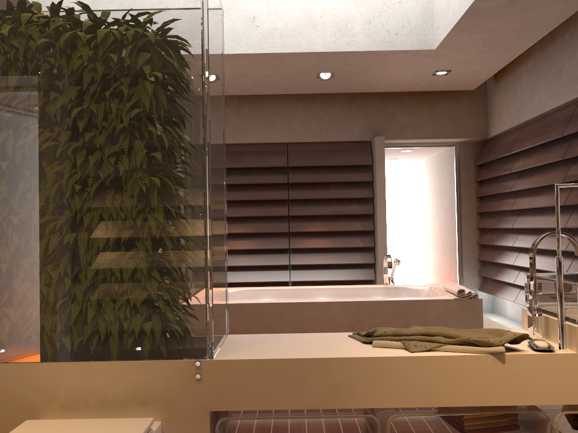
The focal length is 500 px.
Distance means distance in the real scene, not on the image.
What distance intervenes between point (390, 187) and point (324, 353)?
4.79 m

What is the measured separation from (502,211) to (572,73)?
5.99 feet

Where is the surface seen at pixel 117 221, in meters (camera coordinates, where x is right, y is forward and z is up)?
(-0.51, 1.49, -0.02)

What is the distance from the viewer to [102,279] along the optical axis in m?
1.48

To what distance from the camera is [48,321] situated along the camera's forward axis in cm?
148

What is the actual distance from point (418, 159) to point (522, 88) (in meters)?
1.49

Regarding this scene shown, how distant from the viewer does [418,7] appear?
4294 millimetres

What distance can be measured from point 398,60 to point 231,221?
2.57 metres

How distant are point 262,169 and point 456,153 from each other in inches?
93.8

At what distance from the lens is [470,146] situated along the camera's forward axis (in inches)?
240

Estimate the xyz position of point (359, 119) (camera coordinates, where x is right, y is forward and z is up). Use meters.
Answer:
(0.83, 5.85, 1.13)

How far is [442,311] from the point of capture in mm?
3322

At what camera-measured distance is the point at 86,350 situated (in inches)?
58.2

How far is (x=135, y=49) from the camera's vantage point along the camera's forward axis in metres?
1.50

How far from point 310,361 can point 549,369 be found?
0.70 meters

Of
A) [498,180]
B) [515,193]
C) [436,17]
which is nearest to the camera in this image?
[436,17]

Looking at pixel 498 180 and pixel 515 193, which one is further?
pixel 498 180

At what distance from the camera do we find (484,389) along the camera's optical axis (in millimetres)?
1471

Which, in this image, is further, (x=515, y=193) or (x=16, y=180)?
(x=515, y=193)

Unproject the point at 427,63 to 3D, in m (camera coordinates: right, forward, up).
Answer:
(1.29, 4.66, 1.42)

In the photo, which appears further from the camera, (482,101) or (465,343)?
(482,101)

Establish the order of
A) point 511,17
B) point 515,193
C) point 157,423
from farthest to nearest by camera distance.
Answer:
1. point 515,193
2. point 511,17
3. point 157,423

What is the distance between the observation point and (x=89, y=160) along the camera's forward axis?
1.49 metres
